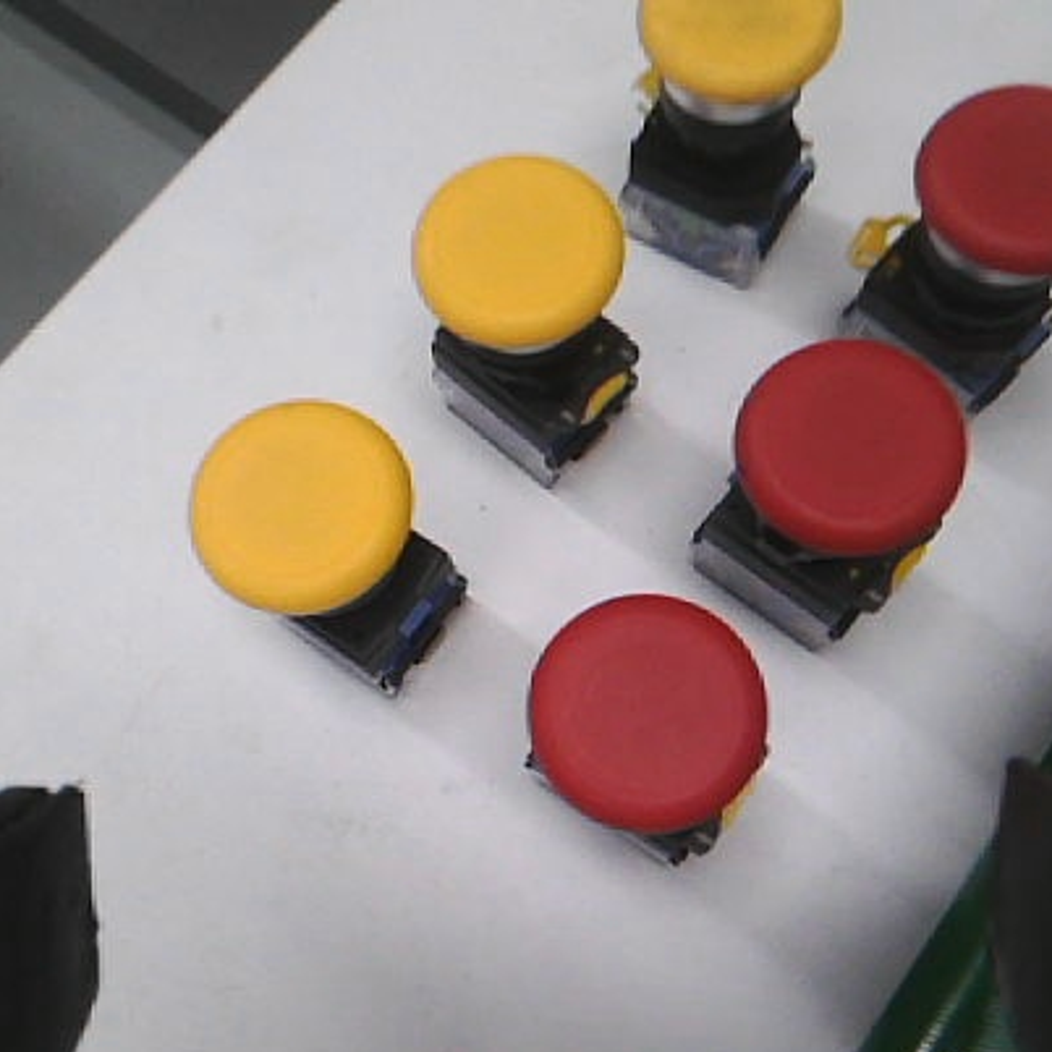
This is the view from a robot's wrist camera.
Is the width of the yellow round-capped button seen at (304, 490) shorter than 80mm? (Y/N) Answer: Y
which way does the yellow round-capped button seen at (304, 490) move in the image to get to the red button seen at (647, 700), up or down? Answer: Down
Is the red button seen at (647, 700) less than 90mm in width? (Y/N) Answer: Y
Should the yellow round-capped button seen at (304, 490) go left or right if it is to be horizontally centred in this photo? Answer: Right
